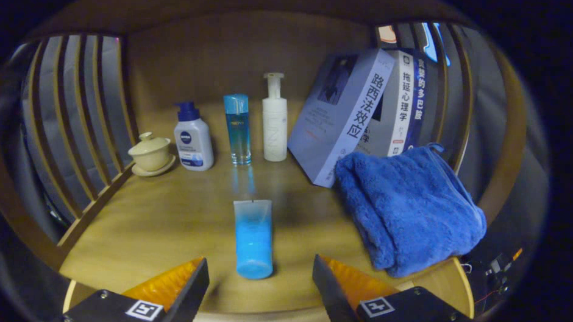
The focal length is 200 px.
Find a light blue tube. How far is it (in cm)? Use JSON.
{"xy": [253, 240], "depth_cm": 15.9}
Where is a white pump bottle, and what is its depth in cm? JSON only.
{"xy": [275, 104], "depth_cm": 30.3}
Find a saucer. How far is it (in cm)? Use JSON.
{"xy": [137, 170], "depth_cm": 31.2}
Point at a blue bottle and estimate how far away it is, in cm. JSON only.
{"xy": [237, 110], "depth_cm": 29.1}
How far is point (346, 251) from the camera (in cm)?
18.3
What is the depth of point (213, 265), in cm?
17.4
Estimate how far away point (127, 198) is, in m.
0.268
